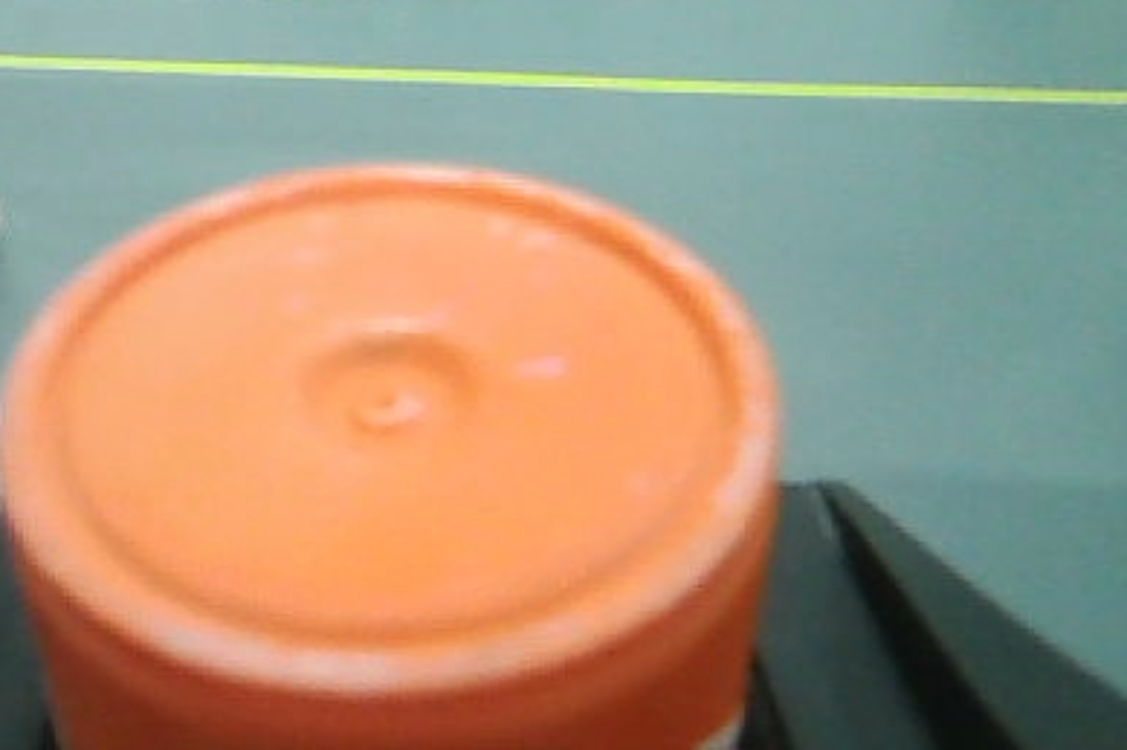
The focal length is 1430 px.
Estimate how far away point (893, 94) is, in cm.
261.7
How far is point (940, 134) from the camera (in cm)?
245.5
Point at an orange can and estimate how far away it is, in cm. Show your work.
Position in the image: (389, 458)
Endpoints: (15, 550), (766, 550)
Span in pixels = 766 − 15 = 751 px
Actual span ≈ 3.9 cm
Depth = focal length × actual span / span in pixels = 1430 × 3.9 / 751 = 7.4 cm
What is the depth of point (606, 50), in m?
2.819
